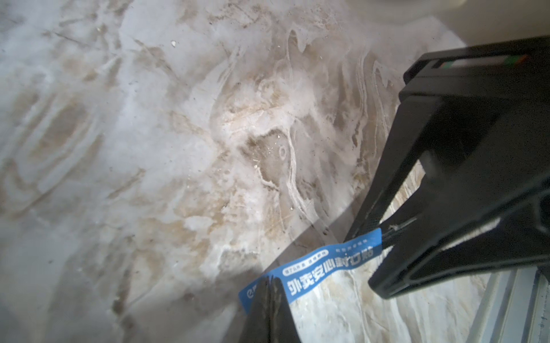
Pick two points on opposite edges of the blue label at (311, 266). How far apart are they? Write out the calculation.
Physical size: about 1.6 cm
Opposite edges: (306, 255), (319, 283)
Size in the image = sqrt((319 - 306)^2 + (283 - 255)^2) = 31 px
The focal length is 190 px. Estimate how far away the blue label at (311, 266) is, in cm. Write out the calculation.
Distance from the camera = focal length * physical size / size in the image = 190 * 1.6 / 31 = 9.8 cm
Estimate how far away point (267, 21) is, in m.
0.155
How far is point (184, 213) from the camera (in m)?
0.096
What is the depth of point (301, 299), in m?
0.105
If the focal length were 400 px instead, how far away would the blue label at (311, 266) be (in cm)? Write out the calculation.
Distance from the camera = focal length * physical size / size in the image = 400 * 1.6 / 31 = 20.6 cm
